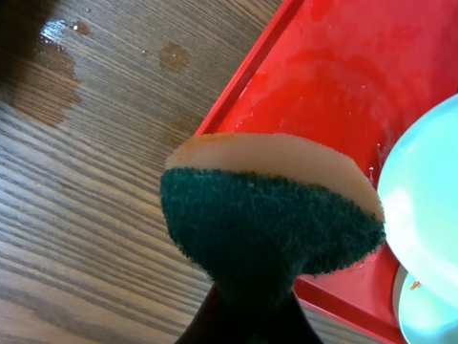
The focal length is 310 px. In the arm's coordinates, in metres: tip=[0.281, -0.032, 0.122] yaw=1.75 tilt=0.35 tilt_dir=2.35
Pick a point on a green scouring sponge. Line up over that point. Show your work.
Green scouring sponge: at (270, 204)
Where the gripper would land: (197, 172)
Gap right in the image ≈ -0.002 m
Gap up in the image ≈ 0.034 m (as if seen from straight overhead; perspective puts the point's pixel below the landing spot)
Image right, in the arm's axes = (cos(yaw), sin(yaw)) = (cos(1.75), sin(1.75)) = (-0.178, 0.984)
Image up, in the arm's axes = (-sin(yaw), cos(yaw)) = (-0.984, -0.178)
Move = gap right × image right + gap up × image up = -0.002 × (-0.178, 0.984) + 0.034 × (-0.984, -0.178) = (-0.033, -0.008) m
Target = tip + move = (0.281, -0.032) + (-0.033, -0.008) = (0.248, -0.040) m
Distance to move = √((-0.033)² + (-0.008)²) = 0.034 m
Lined up before moving (within 0.02 m)? 0.034 ≥ 0.02, so no
